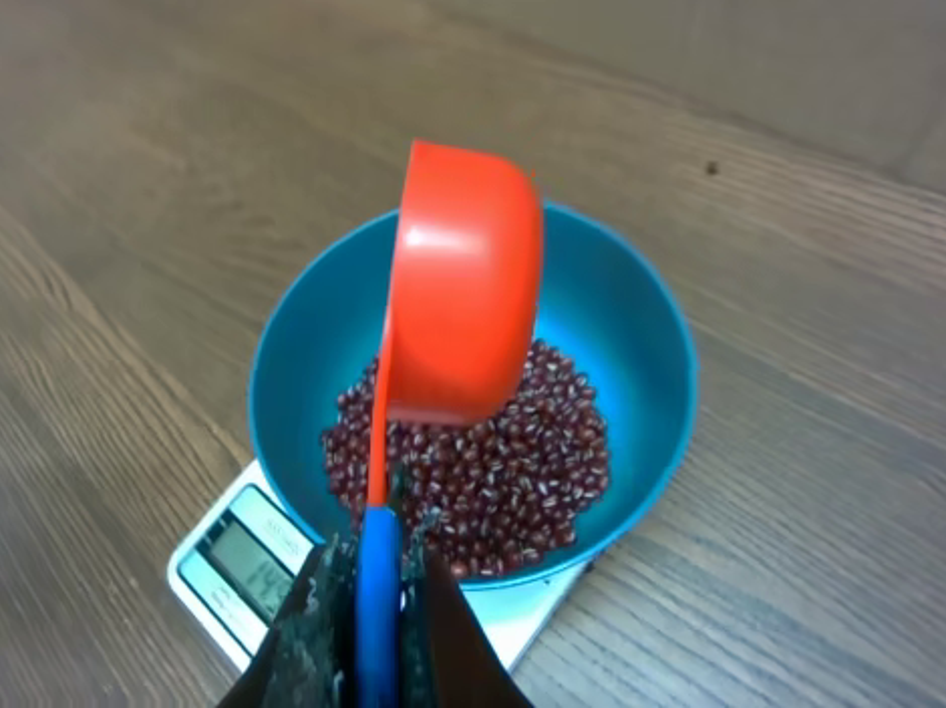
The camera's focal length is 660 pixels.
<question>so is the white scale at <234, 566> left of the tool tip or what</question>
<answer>Yes.</answer>
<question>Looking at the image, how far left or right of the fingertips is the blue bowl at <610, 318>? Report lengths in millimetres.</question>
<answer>93 millimetres right.</answer>
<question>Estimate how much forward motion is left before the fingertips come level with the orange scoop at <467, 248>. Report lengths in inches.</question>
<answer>Close to 1.9 inches.</answer>
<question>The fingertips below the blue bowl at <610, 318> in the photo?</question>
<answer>Yes.</answer>
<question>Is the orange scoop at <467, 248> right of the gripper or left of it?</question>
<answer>Right, as far as I can tell.</answer>
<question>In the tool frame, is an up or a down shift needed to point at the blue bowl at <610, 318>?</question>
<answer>Move down.</answer>
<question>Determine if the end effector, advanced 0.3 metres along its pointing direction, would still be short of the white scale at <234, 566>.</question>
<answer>No.</answer>
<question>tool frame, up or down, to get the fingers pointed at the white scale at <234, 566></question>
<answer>The gripper should go down.</answer>
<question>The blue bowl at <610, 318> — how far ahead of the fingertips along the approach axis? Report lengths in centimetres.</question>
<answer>19.5 centimetres along the approach axis.</answer>
